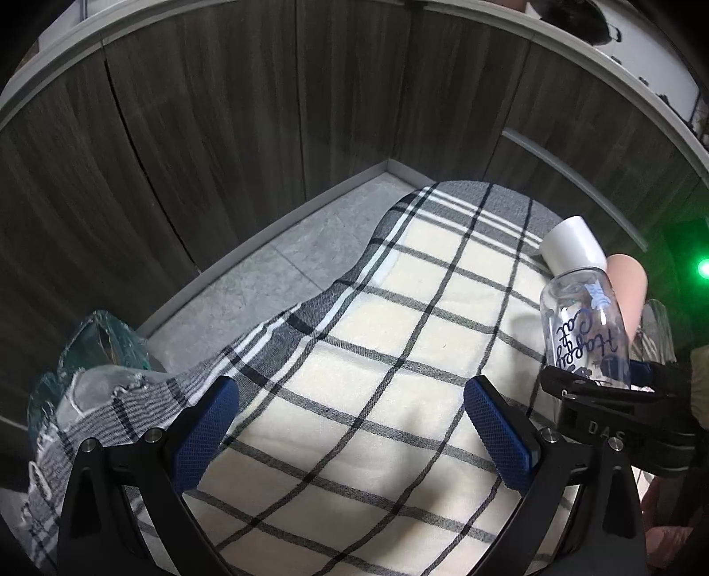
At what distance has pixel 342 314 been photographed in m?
0.209

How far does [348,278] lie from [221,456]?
0.560 ft

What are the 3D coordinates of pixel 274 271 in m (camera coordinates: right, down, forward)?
(-0.238, -0.092, 0.819)

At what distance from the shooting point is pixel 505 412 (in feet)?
0.256

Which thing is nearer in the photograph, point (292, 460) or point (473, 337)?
point (292, 460)

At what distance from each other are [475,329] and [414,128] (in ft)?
2.980

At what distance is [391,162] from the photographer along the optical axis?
101.9cm

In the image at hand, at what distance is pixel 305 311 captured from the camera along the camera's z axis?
209 mm

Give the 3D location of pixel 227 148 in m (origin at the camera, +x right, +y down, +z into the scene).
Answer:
(-0.275, -0.339, 0.491)

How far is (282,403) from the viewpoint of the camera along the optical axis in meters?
0.172

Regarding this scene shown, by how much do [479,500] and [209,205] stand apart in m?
0.710

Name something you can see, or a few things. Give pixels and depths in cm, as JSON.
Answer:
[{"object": "cloth", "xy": [355, 355], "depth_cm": 19.3}]

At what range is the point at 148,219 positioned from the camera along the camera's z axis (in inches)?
17.56

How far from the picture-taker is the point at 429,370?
19.0cm

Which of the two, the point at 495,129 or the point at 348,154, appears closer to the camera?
the point at 495,129

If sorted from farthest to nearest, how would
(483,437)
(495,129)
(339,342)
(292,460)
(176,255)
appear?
(495,129) > (176,255) > (339,342) > (292,460) > (483,437)

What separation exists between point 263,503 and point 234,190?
2.149 ft

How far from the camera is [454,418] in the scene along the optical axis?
6.74 inches
